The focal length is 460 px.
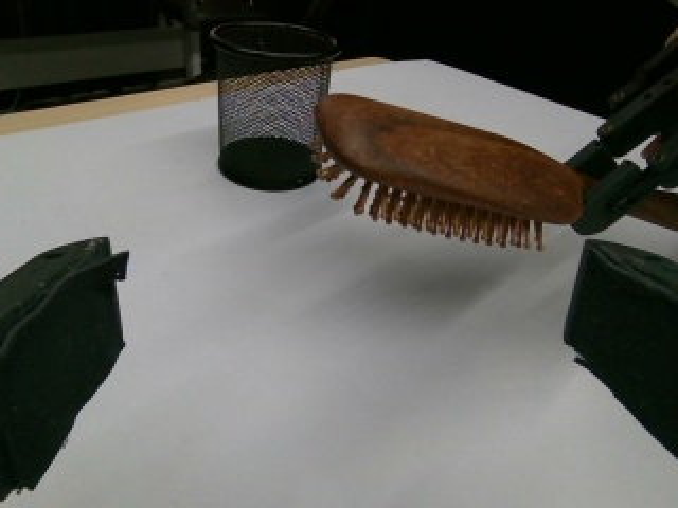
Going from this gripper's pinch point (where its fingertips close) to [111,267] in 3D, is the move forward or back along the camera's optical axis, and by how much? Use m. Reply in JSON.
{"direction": "back", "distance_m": 0.029}

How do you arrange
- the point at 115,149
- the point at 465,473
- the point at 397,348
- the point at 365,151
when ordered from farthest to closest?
the point at 115,149
the point at 397,348
the point at 365,151
the point at 465,473

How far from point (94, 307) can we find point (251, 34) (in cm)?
30.4

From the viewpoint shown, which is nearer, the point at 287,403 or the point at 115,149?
the point at 287,403

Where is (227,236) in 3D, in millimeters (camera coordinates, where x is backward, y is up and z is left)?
(-293, 12, 72)

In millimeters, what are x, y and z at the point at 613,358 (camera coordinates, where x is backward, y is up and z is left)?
(-83, -18, -48)

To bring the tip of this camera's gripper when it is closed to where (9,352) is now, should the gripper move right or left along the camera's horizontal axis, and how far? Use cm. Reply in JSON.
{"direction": "left", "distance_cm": 4.8}

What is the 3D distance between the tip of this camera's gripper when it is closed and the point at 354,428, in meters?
0.11

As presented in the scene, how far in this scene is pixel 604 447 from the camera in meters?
0.21

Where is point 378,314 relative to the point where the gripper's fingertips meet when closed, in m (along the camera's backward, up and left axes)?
(-0.143, -0.031, -0.018)

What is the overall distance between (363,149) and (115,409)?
0.16 meters

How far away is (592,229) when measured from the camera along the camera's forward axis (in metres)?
0.25

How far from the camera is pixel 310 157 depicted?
13.48 inches

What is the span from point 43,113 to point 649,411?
0.54 meters

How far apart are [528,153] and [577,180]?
0.03 m

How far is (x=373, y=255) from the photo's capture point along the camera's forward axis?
0.30 m

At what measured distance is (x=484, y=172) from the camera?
0.22 m

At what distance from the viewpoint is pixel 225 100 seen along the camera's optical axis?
0.31 meters

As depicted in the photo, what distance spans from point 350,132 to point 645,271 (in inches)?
6.16

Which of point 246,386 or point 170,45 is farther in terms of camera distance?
point 170,45

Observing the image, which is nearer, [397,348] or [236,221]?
[397,348]

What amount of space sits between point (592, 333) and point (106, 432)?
17.7 centimetres

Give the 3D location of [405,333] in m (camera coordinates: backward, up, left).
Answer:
(-0.247, -0.042, -0.035)

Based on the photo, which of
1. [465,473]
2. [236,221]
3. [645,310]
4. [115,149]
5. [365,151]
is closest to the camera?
[645,310]

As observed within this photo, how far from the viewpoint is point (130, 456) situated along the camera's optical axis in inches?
6.81

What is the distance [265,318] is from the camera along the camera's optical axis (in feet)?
0.79

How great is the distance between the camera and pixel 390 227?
0.33 metres
